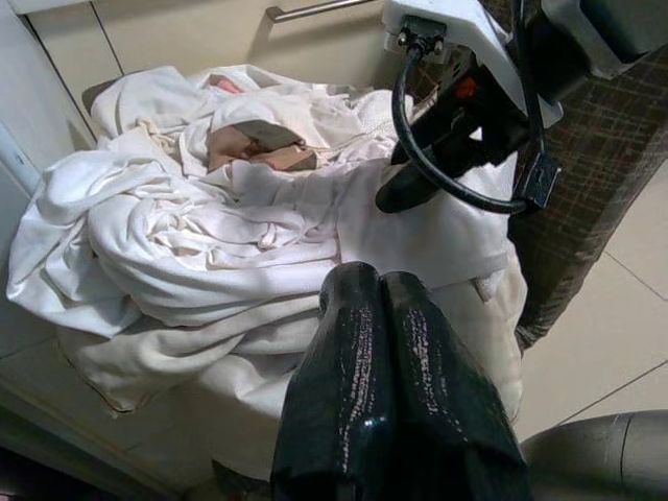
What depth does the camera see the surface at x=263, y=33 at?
50.1 cm
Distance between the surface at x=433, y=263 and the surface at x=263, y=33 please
36.9 cm
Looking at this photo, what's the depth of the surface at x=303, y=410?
6.2 cm
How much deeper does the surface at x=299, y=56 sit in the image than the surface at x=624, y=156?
17.4 cm
